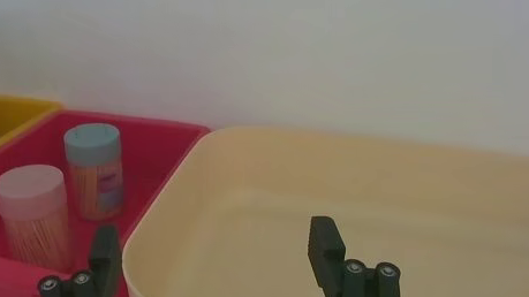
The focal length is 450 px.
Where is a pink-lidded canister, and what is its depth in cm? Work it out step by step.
Location: (31, 190)
Edges: (5, 223), (67, 215)
Size in pixels = √((67 − 5)² + (223 − 215)²) = 63 px
True size ≈ 4.4 cm
Depth = focal length × true size ÷ size in pixels = 450 × 4.4 ÷ 63 = 31.4 cm
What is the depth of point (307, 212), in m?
0.43
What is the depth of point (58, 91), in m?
0.52
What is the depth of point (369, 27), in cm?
38.6
